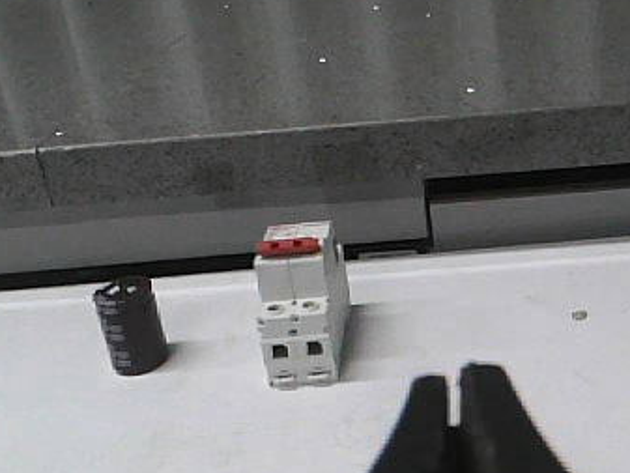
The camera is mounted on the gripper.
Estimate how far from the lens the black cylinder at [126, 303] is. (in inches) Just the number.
19.1

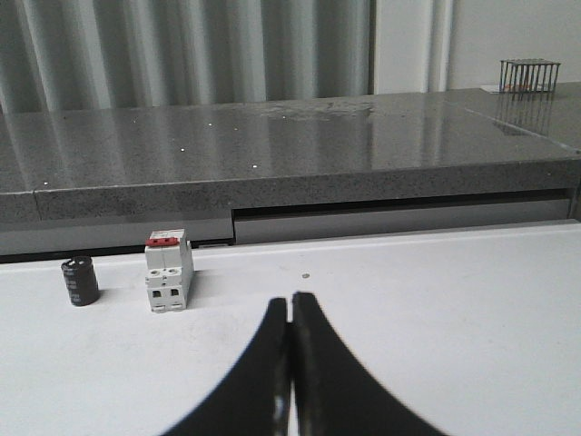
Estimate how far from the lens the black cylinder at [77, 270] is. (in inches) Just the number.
18.4

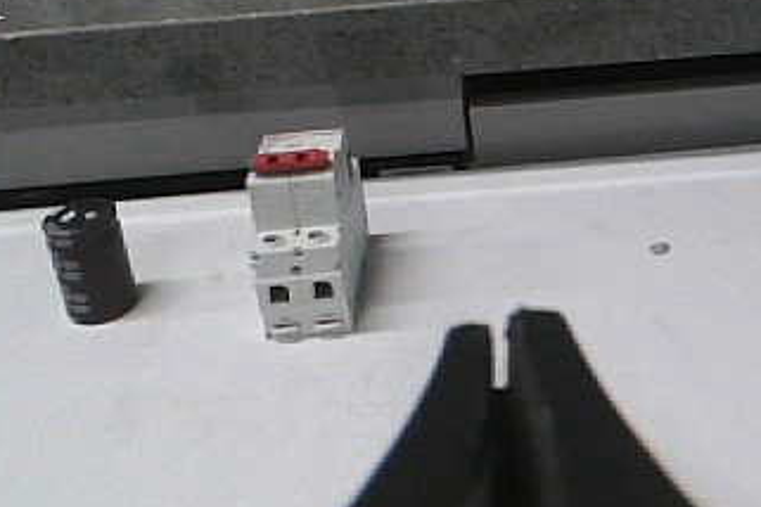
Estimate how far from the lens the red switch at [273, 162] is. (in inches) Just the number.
18.4

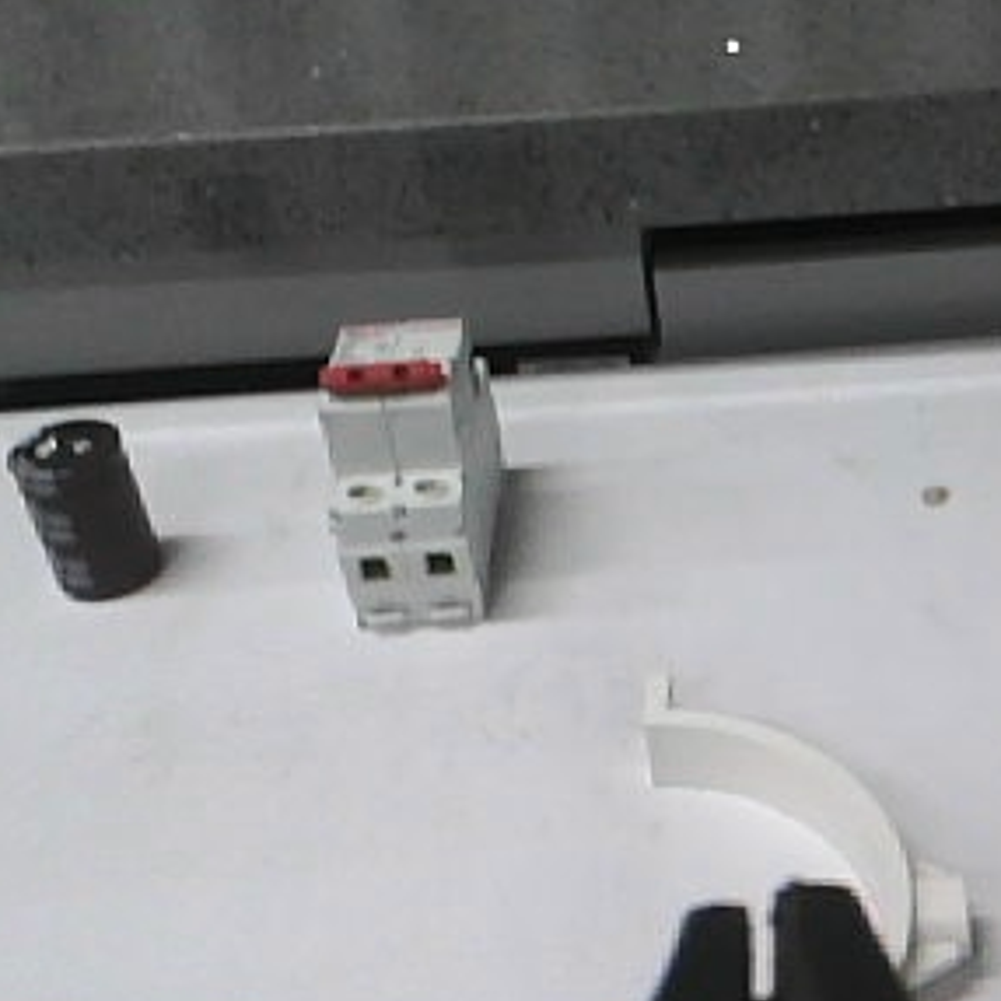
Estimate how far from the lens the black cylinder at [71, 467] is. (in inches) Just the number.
18.7

